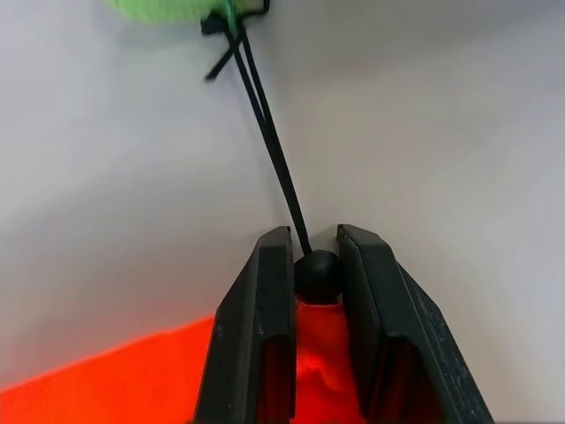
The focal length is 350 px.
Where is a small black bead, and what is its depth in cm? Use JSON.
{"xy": [316, 276], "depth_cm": 9.4}
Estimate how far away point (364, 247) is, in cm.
7.9
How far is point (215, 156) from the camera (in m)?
0.113
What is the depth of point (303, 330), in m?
0.091
